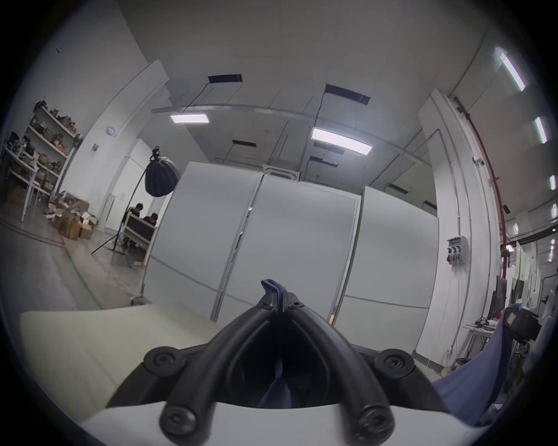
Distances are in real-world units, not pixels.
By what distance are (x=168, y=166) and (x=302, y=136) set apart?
4709 mm

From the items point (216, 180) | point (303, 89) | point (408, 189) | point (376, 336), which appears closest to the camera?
point (376, 336)

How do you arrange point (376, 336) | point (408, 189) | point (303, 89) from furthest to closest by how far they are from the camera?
point (408, 189)
point (303, 89)
point (376, 336)

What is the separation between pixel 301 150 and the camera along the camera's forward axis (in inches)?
250.15

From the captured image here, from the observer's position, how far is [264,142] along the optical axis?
6488mm

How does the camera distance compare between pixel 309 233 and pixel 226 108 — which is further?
pixel 226 108

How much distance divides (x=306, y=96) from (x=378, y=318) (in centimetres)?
511.1

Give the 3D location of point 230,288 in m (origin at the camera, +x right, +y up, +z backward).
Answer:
(-0.425, -0.575, -1.345)

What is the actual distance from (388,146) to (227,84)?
4.976 meters

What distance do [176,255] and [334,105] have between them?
501.2cm

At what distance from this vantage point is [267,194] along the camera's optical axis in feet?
5.135

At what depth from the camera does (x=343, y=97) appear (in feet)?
11.011

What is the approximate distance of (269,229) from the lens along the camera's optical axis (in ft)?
4.836

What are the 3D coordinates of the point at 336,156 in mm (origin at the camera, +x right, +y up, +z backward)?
(2286, 2694, -6028)

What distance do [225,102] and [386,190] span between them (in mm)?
7496

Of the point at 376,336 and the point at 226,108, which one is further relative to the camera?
the point at 226,108

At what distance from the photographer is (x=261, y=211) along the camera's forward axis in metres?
1.523

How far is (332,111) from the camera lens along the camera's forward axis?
12.855 ft

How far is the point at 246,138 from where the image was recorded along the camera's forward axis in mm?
6458

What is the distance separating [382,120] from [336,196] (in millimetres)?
4131

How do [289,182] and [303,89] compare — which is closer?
[289,182]

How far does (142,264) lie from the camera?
8.187ft

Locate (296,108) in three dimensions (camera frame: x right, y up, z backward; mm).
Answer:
(534, 3482, -4168)
